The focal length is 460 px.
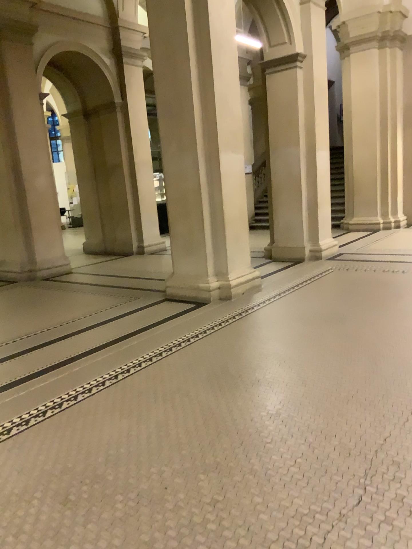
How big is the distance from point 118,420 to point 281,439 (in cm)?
101

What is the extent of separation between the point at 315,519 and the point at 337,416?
0.85 meters

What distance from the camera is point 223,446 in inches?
96.2

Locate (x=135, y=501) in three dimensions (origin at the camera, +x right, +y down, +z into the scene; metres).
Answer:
(-0.32, 1.06, 2.07)

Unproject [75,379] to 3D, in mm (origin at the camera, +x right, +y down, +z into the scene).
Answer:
(-996, 852, 3504)

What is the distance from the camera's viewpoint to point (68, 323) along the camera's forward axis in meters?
4.98

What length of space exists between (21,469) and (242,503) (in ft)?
3.88

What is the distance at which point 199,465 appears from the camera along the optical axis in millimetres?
2291

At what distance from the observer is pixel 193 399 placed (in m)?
3.02

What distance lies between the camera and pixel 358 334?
3.94 metres

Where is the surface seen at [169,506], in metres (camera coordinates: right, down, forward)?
(-0.16, 1.05, 2.02)

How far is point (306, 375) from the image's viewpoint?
3.22m

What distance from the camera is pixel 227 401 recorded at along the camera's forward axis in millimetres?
2943

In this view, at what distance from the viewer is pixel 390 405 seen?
8.88ft

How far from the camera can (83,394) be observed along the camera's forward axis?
10.6 feet

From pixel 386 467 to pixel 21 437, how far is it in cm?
202
